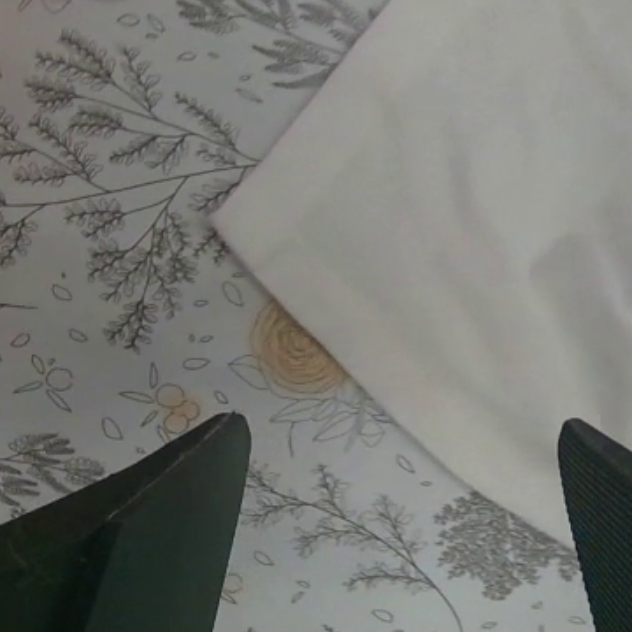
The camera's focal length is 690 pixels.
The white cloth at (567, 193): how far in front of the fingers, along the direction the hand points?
Ignoring sideways offset, the white cloth at (567, 193) is ahead of the fingertips along the approach axis by 13.5 centimeters.
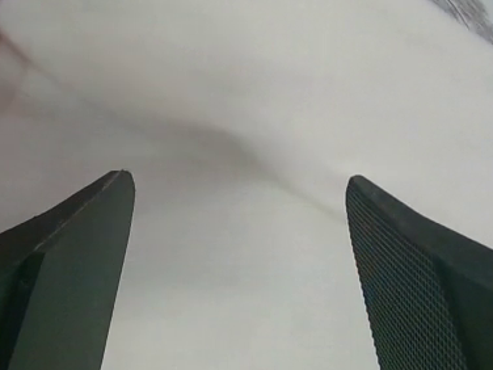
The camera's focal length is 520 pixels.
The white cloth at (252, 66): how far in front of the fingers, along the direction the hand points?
Ignoring sideways offset, the white cloth at (252, 66) is ahead of the fingertips along the approach axis by 6.4 centimeters.
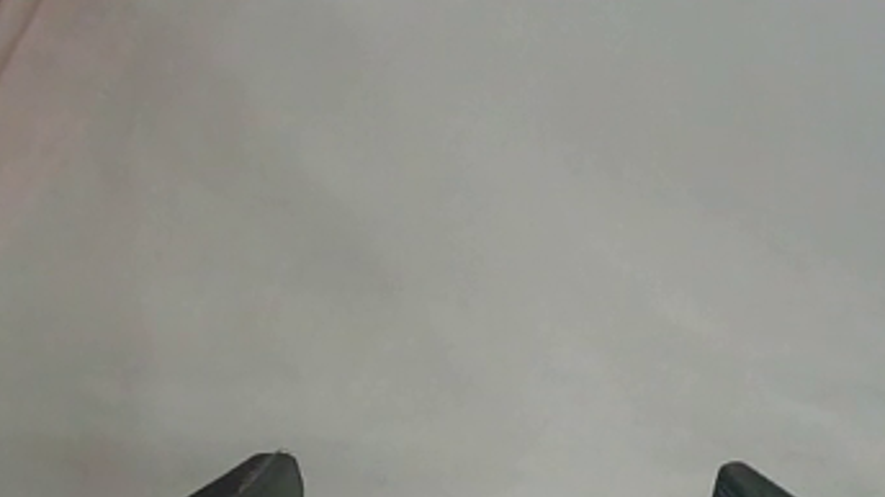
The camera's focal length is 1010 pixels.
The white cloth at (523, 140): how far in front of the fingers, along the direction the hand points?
Ignoring sideways offset, the white cloth at (523, 140) is ahead of the fingertips along the approach axis by 11.8 centimeters.
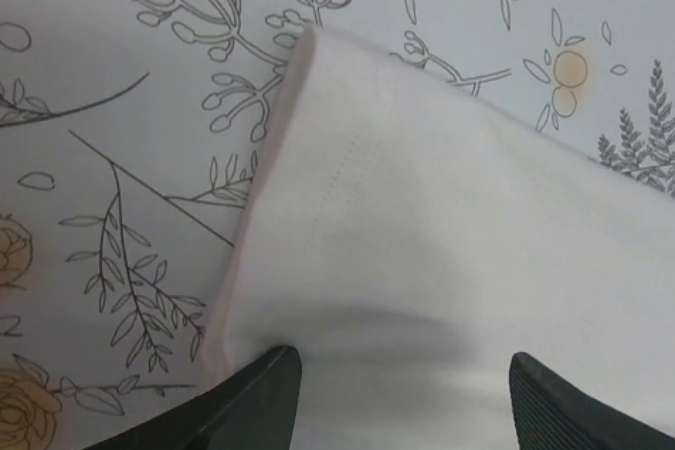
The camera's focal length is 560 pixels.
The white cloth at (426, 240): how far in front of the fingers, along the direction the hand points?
Ignoring sideways offset, the white cloth at (426, 240) is ahead of the fingertips along the approach axis by 3.2 centimeters.
